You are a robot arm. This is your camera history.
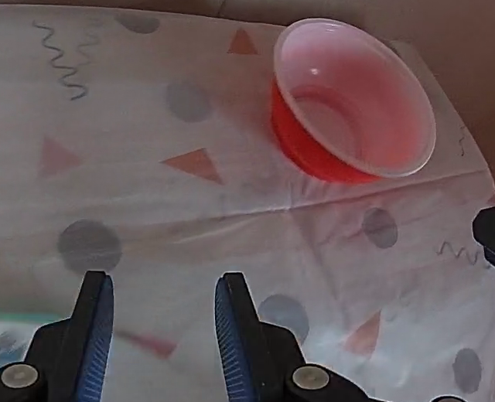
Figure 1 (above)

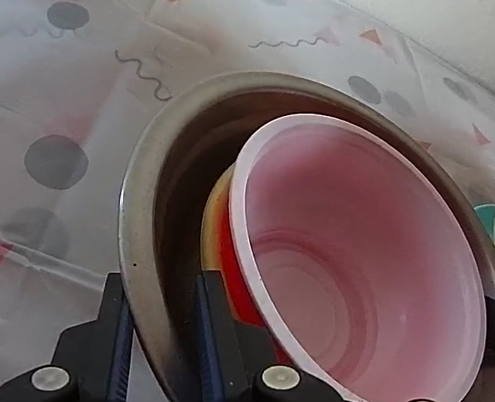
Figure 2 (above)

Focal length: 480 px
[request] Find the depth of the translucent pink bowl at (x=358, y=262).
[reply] 7.9 in
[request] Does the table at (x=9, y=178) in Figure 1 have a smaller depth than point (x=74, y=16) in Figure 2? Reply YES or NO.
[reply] YES
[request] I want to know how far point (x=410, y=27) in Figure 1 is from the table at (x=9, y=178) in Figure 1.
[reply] 18.8 in
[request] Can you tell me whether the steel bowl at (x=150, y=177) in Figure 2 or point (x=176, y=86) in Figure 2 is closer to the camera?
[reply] the steel bowl at (x=150, y=177) in Figure 2
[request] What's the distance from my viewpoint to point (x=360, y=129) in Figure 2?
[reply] 7.3 in
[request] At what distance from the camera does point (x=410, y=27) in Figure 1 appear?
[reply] 20.3 in
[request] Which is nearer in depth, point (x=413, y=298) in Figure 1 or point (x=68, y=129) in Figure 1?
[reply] point (x=68, y=129) in Figure 1
